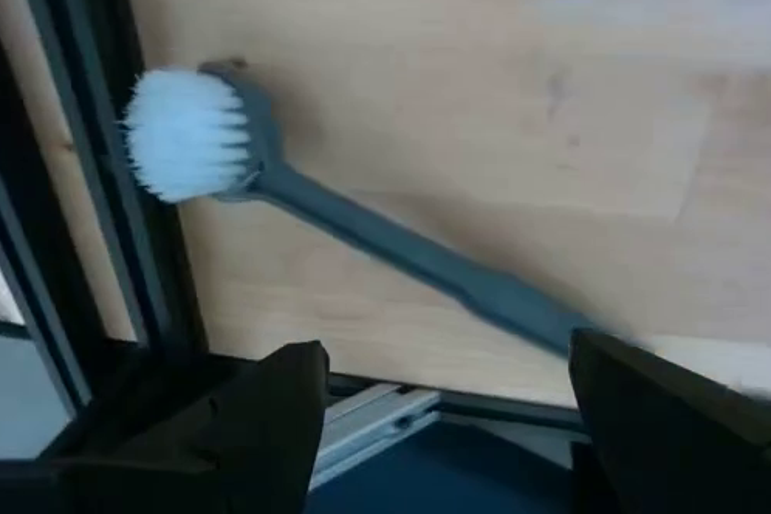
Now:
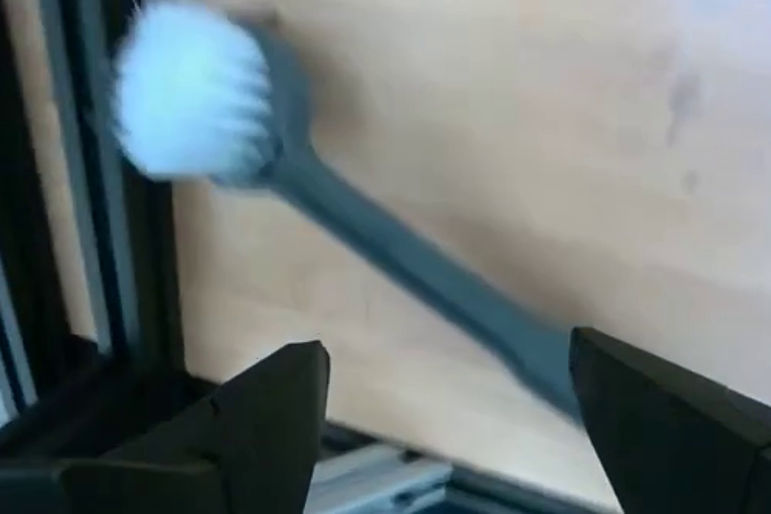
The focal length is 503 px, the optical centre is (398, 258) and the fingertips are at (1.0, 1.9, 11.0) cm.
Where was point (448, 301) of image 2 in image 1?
[411, 263]
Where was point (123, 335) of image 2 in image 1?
[157, 331]
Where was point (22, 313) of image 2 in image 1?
[69, 329]
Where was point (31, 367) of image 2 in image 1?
[84, 373]
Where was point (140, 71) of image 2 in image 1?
[146, 125]
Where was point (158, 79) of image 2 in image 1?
[161, 129]
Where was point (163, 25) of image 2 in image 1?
[165, 88]
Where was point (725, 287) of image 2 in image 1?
[608, 216]
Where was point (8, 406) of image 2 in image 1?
[68, 409]
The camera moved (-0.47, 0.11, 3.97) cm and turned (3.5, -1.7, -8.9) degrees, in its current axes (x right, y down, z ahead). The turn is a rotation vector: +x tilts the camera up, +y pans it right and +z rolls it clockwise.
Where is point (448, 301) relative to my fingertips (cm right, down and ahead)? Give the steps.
In image 1: (411, 263)
Lens distortion: small
With the camera's turn undone = (411, 263) rotated by (-3.5, 1.7, 8.9) degrees = (423, 297)
Shift in x = 423 - 448 = -25 px
Pixels from centre = 423 - 398 = 25 px
Depth = (focal length × move right - pixels from centre × move ahead) / shift = (503 × (-0.47) - 25 × 3.97) / (-25) = (-236.41 - 99.25) / (-25) = -335.66 / (-25) = 13.4 cm
Right of the camera = (x - centre x) × depth / focal length = (448 - 398) × 13.4 / 503 = 1.3 cm
Down from the camera = (y - centre y) × depth / focal length = (301 - 258) × 13.4 / 503 = 1.1 cm
Offset = (right, down, depth) - fingertips = (1.3, 1.1, 13.4) - (1.0, 1.9, 11.0) = (0.3, -0.8, 2.4) cm
Between the fingers? no
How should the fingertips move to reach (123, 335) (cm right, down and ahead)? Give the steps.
In image 1: (157, 331)
Lens distortion: small
With the camera's turn undone = (157, 331) rotated by (-3.5, 1.7, 8.9) degrees = (162, 324)
Shift in x = 162 - 123 = 39 px
Pixels from centre = 162 - 398 = -236 px
Depth = (focal length × move right - pixels from centre × move ahead) / shift = (503 × (-0.47) - (-236) × 3.97) / 39 = (-236.41 - (-936.92)) / 39 = 700.51 / 39 = 18.0 cm
Right of the camera ≈ -10.0 cm
Down from the camera ≈ 2.8 cm
Offset = (right, down, depth) - fingertips = (-10.0, 2.8, 18.0) - (1.0, 1.9, 11.0) = (-11.0, 0.9, 7.0) cm
Between the fingers? no
